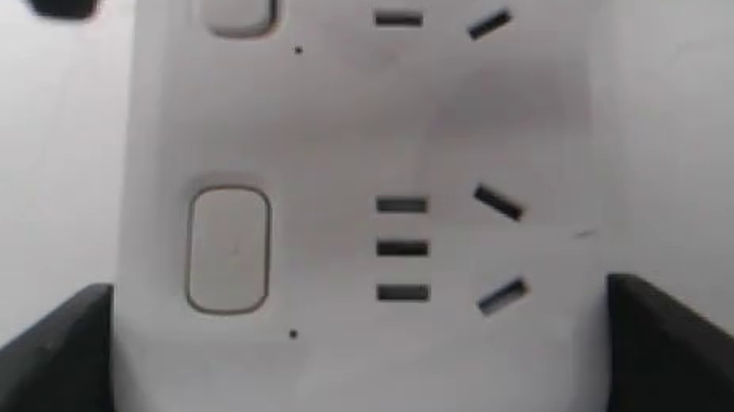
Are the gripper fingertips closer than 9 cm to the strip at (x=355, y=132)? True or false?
true
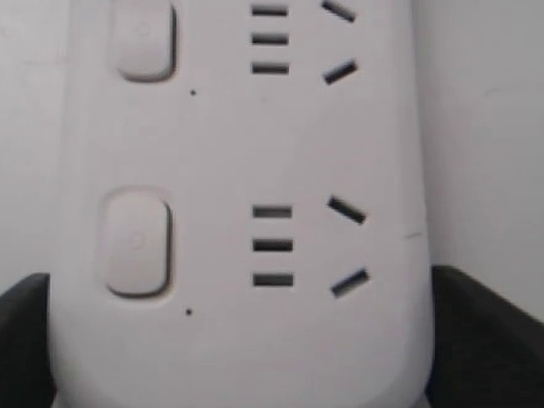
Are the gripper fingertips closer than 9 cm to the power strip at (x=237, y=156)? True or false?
true
